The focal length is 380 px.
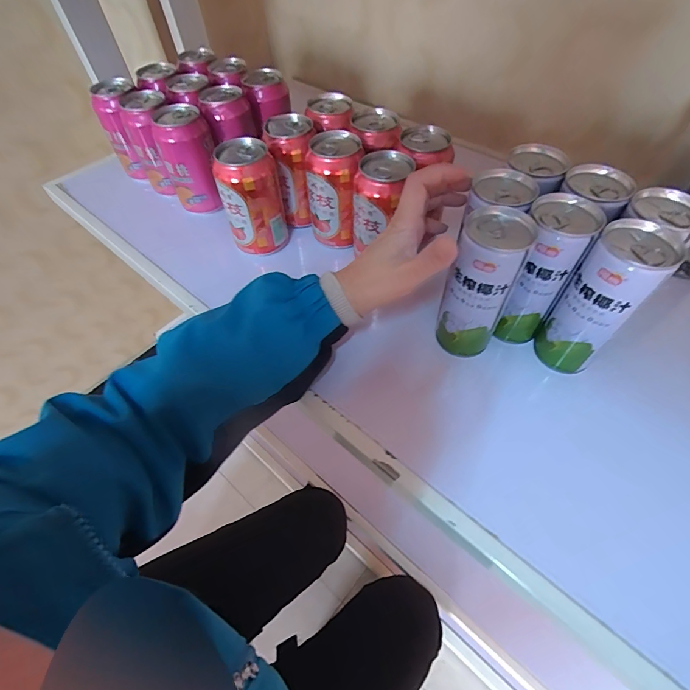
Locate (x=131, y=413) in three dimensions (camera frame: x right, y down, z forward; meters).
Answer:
(-0.166, 0.053, 0.295)

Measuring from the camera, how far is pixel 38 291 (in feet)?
2.908

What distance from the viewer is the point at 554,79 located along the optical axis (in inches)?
19.92

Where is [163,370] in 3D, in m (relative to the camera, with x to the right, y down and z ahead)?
(-0.148, 0.021, 0.310)

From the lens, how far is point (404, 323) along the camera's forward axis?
15.66 inches

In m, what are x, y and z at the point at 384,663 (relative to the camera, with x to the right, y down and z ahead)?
(0.052, 0.424, 0.504)

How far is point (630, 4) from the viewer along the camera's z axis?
1.404 feet

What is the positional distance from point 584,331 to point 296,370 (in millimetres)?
235

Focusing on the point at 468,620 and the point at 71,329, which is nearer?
the point at 468,620

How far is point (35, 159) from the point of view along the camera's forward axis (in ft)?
2.425

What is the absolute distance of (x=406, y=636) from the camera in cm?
52.0

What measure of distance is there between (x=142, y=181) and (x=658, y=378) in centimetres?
78.4

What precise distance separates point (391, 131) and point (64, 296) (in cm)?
91.6

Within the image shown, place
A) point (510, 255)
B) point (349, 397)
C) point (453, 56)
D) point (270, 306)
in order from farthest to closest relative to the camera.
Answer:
point (453, 56), point (349, 397), point (270, 306), point (510, 255)

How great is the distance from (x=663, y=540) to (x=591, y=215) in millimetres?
449

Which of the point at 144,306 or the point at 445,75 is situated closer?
the point at 445,75

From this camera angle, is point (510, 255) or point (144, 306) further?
point (144, 306)

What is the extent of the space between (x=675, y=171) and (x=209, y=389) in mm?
511

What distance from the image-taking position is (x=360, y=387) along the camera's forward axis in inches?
13.81

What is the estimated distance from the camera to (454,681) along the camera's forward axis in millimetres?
830

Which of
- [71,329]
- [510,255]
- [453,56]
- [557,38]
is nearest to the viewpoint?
[510,255]

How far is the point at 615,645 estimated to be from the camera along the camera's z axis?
0.783 ft

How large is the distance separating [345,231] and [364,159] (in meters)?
0.083
